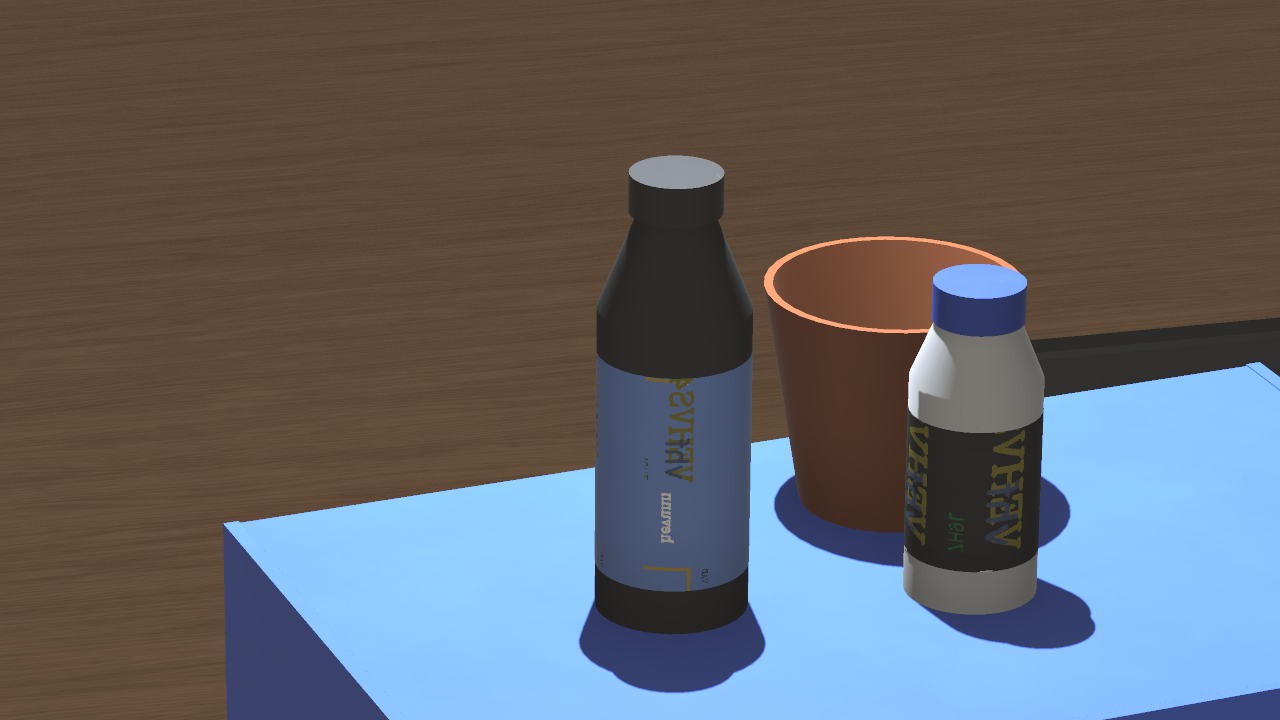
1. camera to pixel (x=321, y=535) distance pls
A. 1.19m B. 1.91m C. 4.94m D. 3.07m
B
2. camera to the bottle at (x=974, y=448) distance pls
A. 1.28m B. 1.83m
B
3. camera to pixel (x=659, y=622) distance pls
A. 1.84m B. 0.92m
A
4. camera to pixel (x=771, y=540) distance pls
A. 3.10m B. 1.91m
B
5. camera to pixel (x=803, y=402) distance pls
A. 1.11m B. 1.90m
B
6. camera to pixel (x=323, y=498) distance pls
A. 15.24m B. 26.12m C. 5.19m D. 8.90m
C
